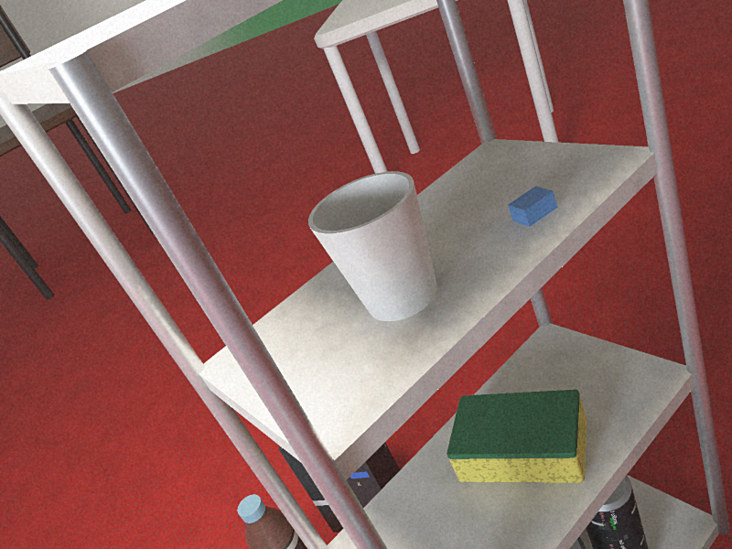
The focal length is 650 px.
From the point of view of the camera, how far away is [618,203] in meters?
0.449

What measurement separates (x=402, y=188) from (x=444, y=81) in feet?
6.558

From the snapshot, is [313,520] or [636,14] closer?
[636,14]

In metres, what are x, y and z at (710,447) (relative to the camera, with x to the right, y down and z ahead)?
(0.328, 0.165, 0.619)

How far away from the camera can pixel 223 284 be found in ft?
0.890

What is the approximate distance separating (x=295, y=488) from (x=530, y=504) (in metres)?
0.525

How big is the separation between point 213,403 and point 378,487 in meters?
0.396

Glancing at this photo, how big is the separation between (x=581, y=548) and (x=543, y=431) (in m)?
0.150

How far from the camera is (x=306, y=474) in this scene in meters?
0.816

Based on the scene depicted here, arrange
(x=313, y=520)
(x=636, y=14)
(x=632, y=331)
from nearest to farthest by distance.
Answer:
(x=636, y=14) → (x=313, y=520) → (x=632, y=331)

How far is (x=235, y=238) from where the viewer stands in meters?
1.853

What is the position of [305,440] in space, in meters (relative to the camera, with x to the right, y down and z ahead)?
(-0.029, 0.080, 0.313)

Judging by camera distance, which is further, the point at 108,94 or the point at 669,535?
the point at 669,535

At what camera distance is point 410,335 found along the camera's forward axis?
1.307 feet

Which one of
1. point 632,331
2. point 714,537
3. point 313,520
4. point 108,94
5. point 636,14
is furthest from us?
point 632,331

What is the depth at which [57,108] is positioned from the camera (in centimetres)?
201.9

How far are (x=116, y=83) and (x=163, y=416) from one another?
3.690 feet

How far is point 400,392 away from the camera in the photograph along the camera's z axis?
36.0 cm

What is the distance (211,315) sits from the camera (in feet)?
0.896

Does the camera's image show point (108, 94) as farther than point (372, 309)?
No

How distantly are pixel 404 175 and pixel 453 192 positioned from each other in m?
0.137

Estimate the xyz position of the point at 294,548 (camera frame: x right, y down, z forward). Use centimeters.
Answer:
(-8.7, 33.3, 79.0)

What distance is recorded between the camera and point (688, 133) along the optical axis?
1.381m
